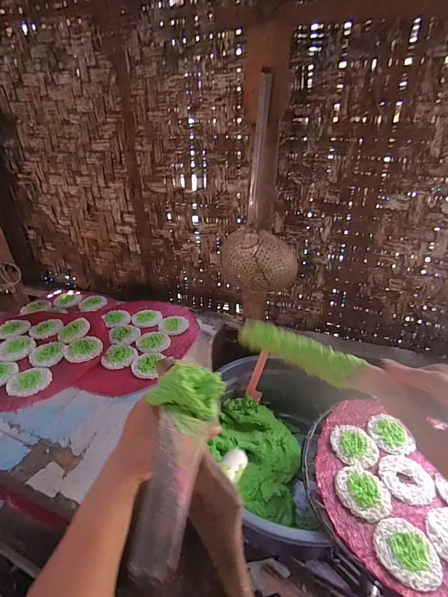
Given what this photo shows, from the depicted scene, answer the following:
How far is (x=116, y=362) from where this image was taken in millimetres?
671

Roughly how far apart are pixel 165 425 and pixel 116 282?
0.985 m

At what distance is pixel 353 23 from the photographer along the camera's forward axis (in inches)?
26.01

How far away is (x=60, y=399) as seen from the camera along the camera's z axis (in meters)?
0.588

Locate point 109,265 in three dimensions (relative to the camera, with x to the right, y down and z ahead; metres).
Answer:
(-0.422, -0.121, 1.135)

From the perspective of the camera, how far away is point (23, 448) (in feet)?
1.598

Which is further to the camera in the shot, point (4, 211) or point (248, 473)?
point (4, 211)

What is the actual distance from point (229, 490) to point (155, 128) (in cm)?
86.8

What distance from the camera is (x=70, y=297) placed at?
3.068 ft

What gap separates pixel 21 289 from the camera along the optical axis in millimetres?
1270

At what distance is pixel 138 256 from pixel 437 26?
0.906m

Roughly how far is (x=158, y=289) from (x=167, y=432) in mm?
888

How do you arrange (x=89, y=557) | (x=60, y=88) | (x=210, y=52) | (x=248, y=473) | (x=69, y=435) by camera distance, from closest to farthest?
(x=89, y=557), (x=69, y=435), (x=248, y=473), (x=210, y=52), (x=60, y=88)

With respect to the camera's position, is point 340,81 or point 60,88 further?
point 60,88

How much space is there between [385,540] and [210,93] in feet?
3.062

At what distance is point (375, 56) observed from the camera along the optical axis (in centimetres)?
67.2

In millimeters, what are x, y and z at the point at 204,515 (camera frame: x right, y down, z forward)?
(-21, 237, 335)

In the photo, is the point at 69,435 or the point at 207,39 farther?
the point at 207,39

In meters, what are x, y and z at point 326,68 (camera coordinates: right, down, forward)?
(0.220, -0.495, 0.704)

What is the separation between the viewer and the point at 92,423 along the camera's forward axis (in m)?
0.537

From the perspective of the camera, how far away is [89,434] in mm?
517

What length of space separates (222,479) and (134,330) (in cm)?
51.4

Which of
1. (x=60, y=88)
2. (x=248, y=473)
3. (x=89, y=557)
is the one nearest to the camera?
(x=89, y=557)
